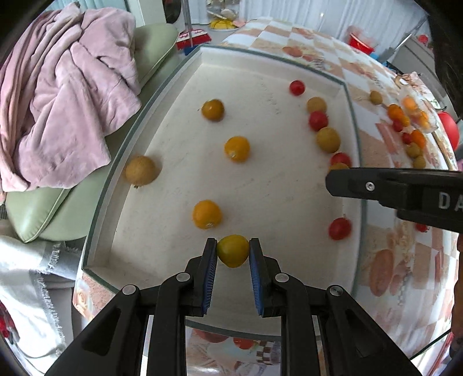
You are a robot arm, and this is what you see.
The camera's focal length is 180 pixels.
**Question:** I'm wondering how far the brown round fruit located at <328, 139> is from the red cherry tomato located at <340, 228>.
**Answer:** About 86 mm

